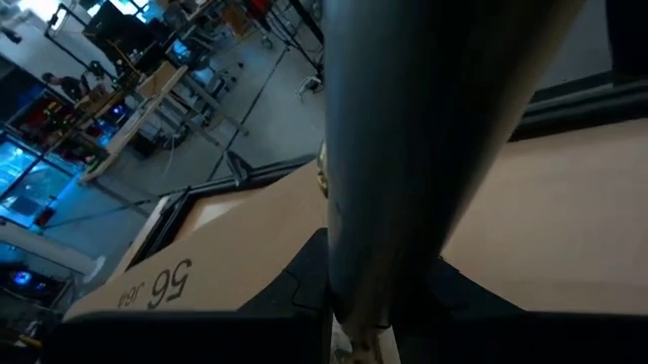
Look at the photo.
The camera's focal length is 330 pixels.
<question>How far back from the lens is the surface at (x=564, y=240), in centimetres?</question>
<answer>22.2cm</answer>
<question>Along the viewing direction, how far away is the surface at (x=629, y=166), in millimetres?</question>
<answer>226mm</answer>
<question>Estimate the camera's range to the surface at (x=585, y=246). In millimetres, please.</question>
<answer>213mm</answer>
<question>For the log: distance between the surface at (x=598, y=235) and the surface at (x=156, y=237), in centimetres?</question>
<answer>62.7cm</answer>
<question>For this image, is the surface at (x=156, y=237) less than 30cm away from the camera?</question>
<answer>no</answer>
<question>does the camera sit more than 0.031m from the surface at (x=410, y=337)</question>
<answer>yes</answer>
